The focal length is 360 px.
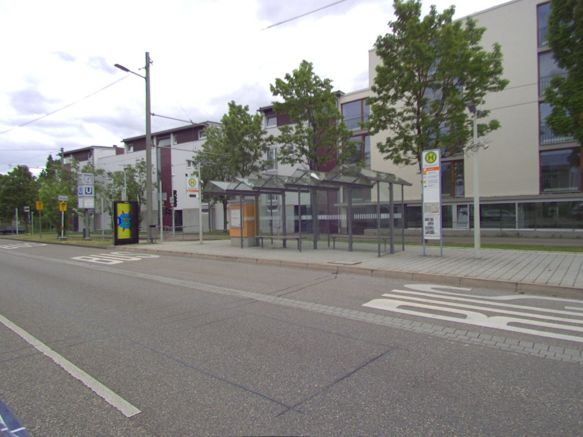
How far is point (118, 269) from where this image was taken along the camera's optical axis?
11.6m

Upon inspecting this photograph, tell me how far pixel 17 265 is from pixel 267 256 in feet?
30.8

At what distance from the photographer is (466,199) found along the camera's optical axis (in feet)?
73.0

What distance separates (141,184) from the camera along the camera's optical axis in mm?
41890

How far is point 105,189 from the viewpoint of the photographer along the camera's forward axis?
46243mm

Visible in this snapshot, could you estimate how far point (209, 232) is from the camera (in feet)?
119

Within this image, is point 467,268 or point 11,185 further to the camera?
point 11,185

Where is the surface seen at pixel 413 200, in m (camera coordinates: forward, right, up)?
(24.28, 8.01, 1.13)

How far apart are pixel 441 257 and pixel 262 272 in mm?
5122

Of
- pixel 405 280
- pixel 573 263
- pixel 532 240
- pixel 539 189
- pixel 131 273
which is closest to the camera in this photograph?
pixel 405 280

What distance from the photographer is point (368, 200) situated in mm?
27979

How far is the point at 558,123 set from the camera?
14.7 meters

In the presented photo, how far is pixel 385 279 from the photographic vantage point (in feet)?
27.7

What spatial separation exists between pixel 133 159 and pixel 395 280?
1610 inches

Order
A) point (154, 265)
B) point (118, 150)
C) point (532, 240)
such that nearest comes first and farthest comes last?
point (154, 265) → point (532, 240) → point (118, 150)

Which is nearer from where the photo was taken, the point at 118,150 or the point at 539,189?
the point at 539,189

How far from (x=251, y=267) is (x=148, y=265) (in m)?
3.97

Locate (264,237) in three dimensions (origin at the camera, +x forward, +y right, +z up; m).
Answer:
(14.54, -1.09, -0.73)

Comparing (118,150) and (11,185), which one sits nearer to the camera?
(118,150)

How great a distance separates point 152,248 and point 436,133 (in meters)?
14.2

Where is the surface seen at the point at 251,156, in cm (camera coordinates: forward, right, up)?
(2783, -312, 460)

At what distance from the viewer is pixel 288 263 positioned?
35.0ft

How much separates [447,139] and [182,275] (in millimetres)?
13576
